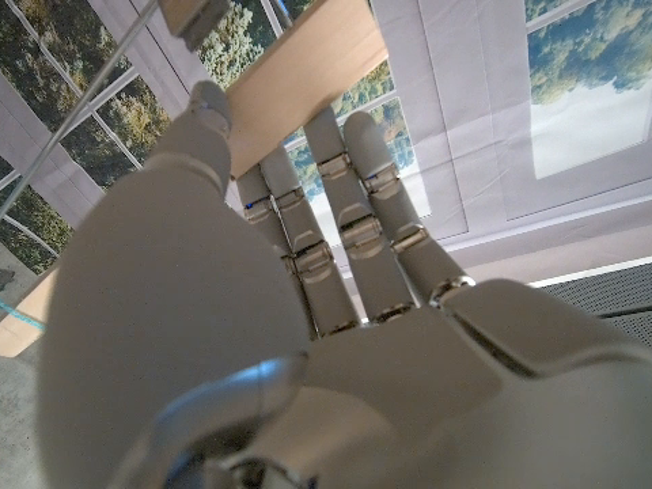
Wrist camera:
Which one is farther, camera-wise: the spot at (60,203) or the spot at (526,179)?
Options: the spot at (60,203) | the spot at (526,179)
the spot at (60,203)
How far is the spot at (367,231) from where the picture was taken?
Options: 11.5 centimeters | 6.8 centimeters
11.5 centimeters
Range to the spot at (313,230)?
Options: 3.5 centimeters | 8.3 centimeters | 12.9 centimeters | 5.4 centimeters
12.9 centimeters
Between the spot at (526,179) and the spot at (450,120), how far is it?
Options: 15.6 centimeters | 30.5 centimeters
15.6 centimeters
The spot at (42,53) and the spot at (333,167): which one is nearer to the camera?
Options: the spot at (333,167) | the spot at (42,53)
the spot at (333,167)
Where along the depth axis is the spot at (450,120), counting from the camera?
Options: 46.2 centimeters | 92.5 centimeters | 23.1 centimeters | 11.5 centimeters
46.2 centimeters
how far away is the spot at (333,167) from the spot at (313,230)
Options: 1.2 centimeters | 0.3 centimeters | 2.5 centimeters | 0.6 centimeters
2.5 centimeters
